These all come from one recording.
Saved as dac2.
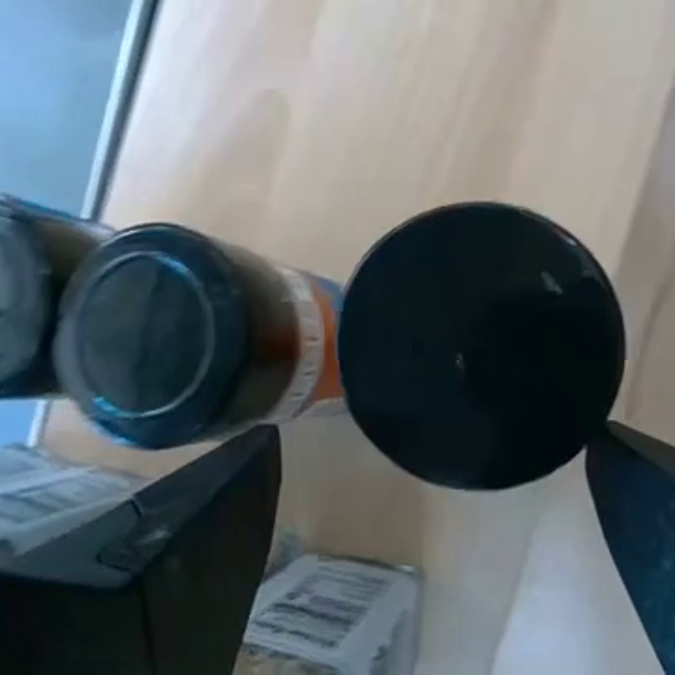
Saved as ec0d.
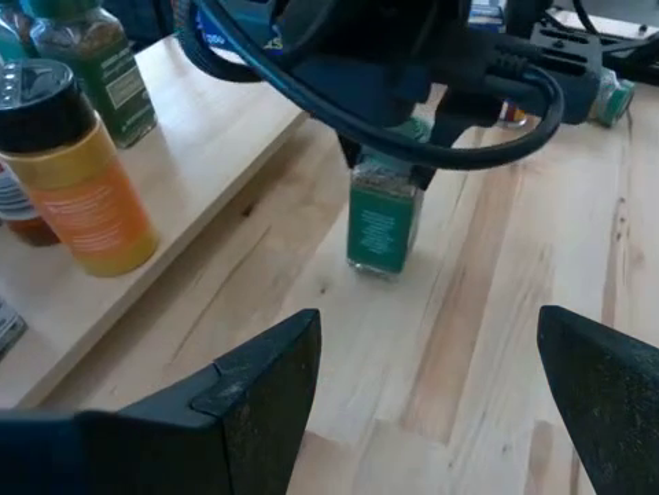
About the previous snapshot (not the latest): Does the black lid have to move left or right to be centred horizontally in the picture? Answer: left
